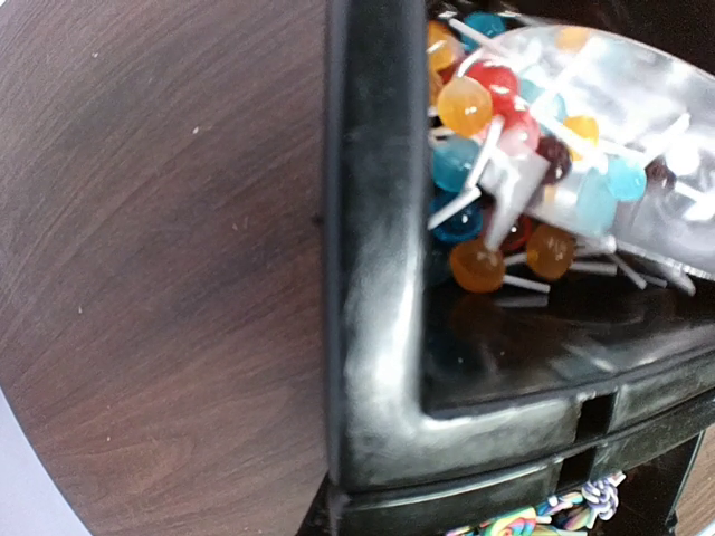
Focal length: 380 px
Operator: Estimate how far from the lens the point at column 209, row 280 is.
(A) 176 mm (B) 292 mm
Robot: (A)
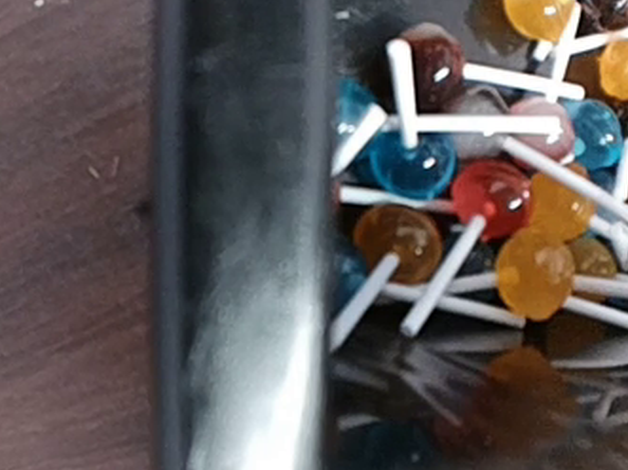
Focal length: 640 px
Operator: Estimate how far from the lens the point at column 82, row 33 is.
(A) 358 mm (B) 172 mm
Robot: (B)
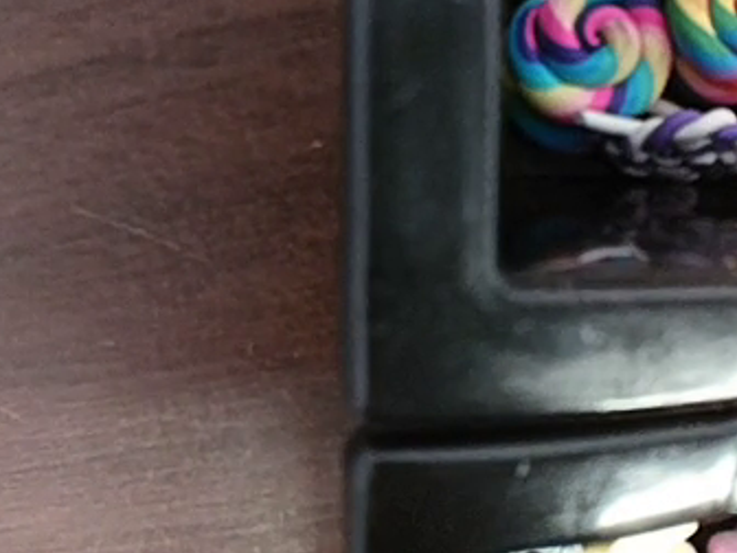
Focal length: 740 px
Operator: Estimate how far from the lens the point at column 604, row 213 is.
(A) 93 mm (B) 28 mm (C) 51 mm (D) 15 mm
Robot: (A)
